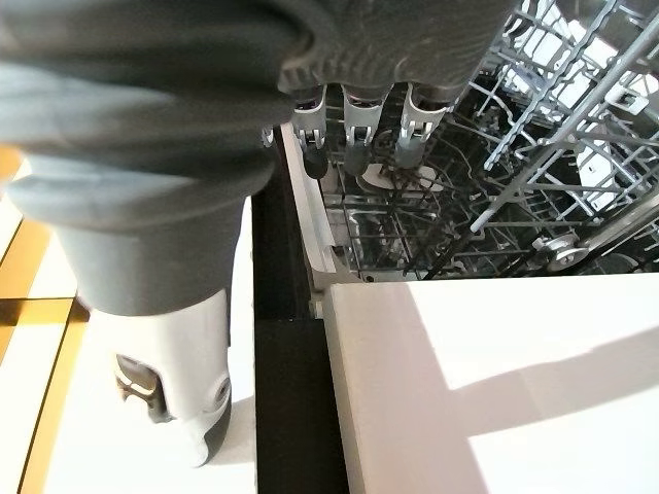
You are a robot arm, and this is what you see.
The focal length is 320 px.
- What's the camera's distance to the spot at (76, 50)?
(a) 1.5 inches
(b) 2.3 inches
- a
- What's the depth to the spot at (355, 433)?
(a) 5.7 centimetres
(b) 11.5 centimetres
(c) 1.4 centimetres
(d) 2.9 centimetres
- b
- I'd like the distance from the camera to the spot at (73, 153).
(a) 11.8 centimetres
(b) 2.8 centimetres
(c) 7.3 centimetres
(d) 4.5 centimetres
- d
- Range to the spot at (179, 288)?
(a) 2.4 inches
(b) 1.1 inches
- a
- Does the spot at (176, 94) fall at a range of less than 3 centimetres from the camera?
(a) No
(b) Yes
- a
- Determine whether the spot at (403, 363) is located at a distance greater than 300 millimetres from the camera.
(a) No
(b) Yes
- a
